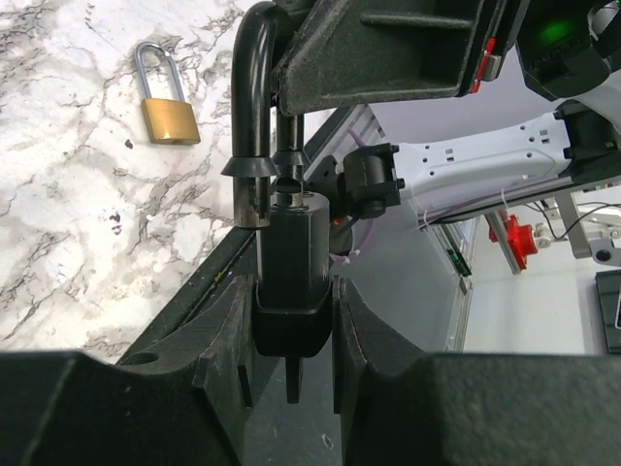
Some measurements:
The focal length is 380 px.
Tell me the distance from the viewpoint to pixel x=109, y=182.
35.6cm.
Tell me the distance from the viewpoint to pixel x=9, y=149.
30.1cm.
Tell me the distance from the viewpoint to pixel x=524, y=295.
262.5cm.
Tell me the distance from the viewpoint to pixel x=213, y=352.
8.0cm.
Tell me the distance from the viewpoint to pixel x=331, y=417.
51.5cm.
Tell me the distance from the viewpoint to pixel x=562, y=294.
246.2cm.
